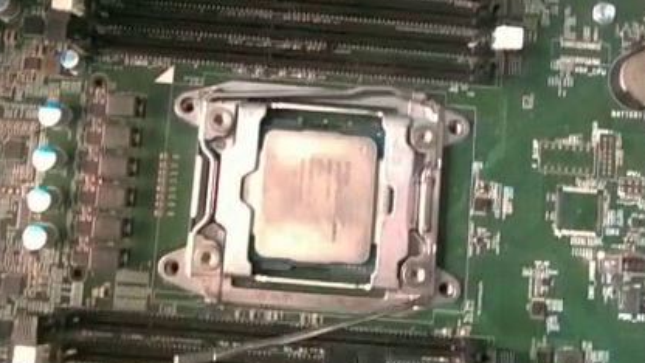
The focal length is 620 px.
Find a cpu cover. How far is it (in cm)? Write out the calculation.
Pixel: (419, 216)
Edges: (195, 189), (437, 205)
Size in the image = √((437 − 195)² + (205 − 189)²) = 243 px
Physical size ≈ 8.2 cm
Distance = focal length × physical size ÷ size in the image = 620 × 8.2 ÷ 243 = 20.9 cm
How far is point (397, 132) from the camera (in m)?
0.21
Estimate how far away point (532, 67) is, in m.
0.22
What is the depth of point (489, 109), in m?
0.22
